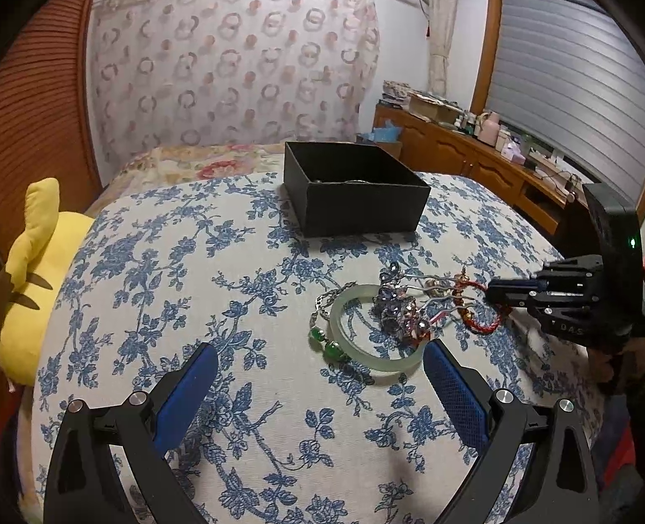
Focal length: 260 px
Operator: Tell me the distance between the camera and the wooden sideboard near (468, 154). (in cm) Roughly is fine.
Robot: 129
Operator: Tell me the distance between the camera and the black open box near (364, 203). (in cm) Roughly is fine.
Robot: 23
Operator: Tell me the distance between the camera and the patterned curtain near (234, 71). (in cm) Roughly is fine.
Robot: 144
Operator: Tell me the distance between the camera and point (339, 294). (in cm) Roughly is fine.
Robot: 19
